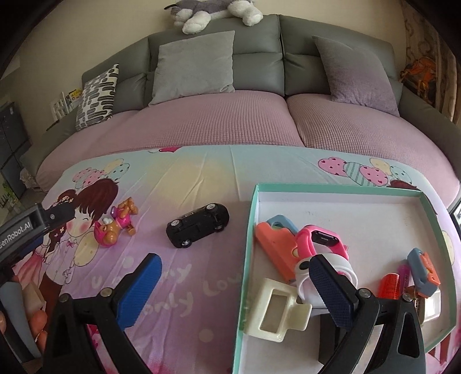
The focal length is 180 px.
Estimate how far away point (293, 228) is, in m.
0.176
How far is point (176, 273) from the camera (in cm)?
17.8
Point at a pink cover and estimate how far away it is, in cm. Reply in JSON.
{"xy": [328, 125], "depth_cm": 39.8}
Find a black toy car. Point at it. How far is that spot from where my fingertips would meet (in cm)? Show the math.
Where the fingertips would meet: pixel (235, 252), depth ≈ 12.9 cm
Black toy car: pixel (210, 218), depth ≈ 20.0 cm
Forward = object depth - fingertip depth = 20.0 - 12.9 = 7.1 cm
Right of the fingertips ≈ -2.7 cm
Down from the fingertips ≈ -1.9 cm
Distance = √(forward² + right² + down²) = √(7.1² + (-2.7)² + (-1.9)²) = 7.8 cm
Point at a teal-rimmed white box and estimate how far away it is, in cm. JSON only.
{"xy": [316, 195], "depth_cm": 20.8}
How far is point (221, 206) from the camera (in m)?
0.202
